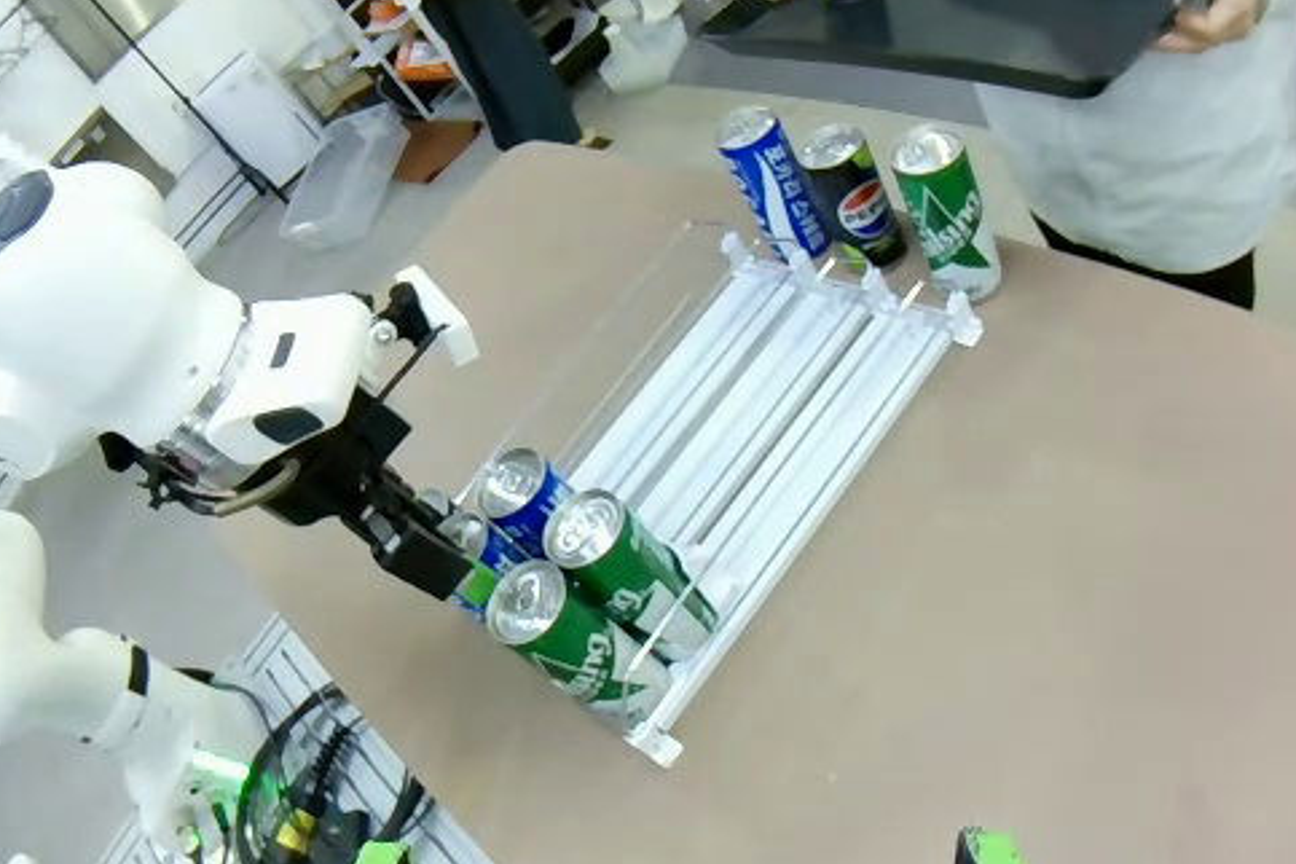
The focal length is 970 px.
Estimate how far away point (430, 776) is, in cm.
68.2
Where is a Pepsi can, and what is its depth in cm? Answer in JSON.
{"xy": [758, 156], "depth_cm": 70.7}
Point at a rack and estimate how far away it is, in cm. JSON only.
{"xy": [741, 419], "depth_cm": 72.1}
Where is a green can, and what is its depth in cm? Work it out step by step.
Pixel: (597, 540)
Endpoints: (602, 606), (661, 544)
Size in the image = √((661 − 602)² + (606 − 544)²) = 86 px
Real size ≈ 5.0 cm
Depth = focal length × real size / size in the image = 970 × 5.0 / 86 = 56.4 cm
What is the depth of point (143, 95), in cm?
350.5
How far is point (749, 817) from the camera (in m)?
0.57
